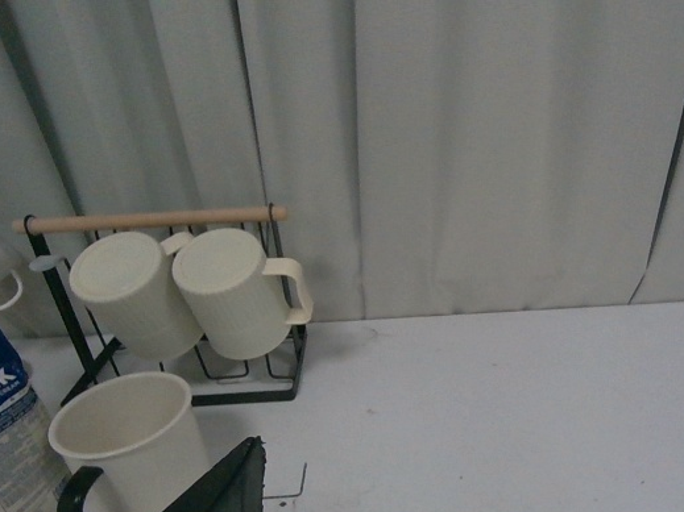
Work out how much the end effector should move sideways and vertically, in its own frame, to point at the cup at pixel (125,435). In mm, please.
246 mm to the left and 225 mm down.
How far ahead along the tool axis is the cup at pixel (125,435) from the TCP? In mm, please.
247 mm.
